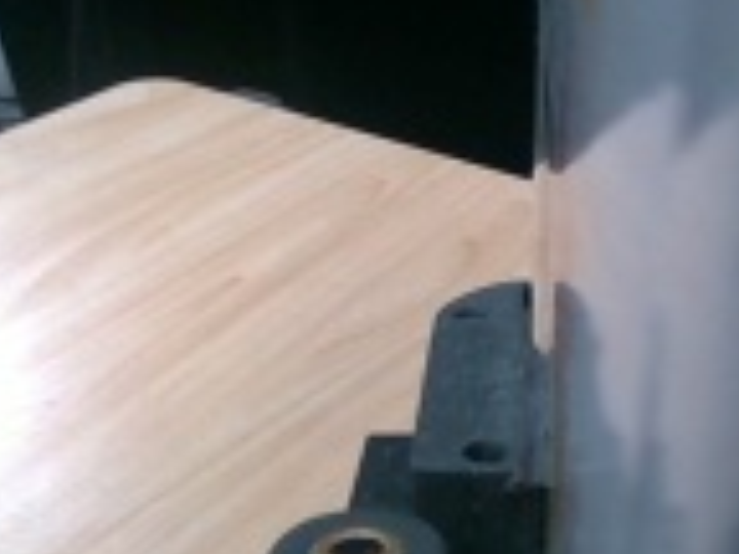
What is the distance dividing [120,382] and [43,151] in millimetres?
195

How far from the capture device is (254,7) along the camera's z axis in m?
1.70

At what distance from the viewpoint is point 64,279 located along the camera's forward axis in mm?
442

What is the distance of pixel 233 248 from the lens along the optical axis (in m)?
0.46

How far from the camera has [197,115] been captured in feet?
1.89

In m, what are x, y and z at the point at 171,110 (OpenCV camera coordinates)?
(-0.098, -0.084, 0.584)

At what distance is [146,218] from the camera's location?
19.05 inches

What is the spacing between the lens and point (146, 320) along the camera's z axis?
1.368ft

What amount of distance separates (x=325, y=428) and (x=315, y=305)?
74 millimetres

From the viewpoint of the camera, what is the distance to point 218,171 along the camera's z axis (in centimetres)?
52.2

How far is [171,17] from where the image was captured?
1.60 meters

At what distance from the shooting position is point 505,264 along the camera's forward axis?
445mm

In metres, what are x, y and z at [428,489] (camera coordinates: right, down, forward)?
(0.005, 0.018, 0.092)

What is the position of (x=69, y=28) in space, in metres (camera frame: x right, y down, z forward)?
(-0.379, -0.319, 1.505)

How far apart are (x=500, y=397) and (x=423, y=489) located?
0.61 inches
